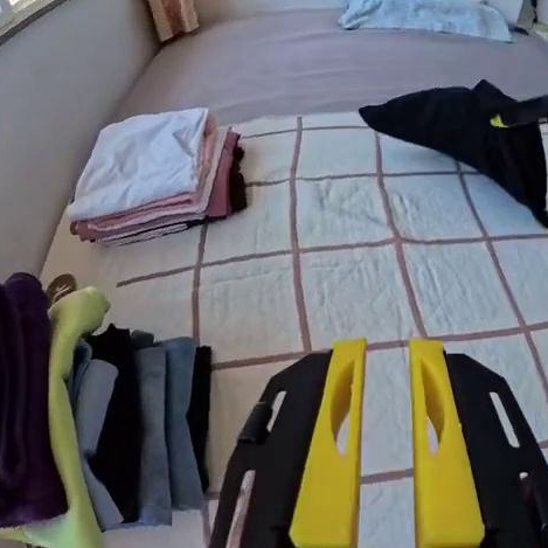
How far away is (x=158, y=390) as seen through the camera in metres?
0.412

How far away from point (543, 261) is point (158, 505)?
79.0 centimetres

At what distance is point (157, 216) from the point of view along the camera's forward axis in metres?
0.666

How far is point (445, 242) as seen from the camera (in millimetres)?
582

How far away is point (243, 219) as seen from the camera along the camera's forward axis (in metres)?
0.709

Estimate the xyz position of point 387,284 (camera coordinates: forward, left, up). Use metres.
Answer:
(0.557, -0.197, -0.015)

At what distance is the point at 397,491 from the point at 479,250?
1.550 feet

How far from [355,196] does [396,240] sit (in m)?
0.141

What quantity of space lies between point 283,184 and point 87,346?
531mm

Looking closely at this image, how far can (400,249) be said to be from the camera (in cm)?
59.2

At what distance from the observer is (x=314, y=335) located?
21.06 inches

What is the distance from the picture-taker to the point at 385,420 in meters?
0.431

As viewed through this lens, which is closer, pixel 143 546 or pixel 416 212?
pixel 143 546

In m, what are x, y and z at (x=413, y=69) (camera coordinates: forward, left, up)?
(1.017, -0.433, 0.765)

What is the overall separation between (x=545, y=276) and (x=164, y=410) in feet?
2.324

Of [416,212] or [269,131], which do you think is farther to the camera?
[269,131]

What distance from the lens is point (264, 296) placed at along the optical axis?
1.960 ft

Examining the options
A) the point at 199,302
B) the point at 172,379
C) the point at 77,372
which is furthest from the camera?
the point at 199,302

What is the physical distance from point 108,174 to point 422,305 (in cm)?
69.6

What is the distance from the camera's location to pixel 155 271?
68.6cm

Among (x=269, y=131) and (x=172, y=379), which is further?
(x=269, y=131)

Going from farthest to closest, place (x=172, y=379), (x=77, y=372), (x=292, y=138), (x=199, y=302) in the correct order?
(x=292, y=138), (x=199, y=302), (x=172, y=379), (x=77, y=372)

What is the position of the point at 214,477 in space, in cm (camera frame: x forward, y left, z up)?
(44.3, 10.8, -29.8)
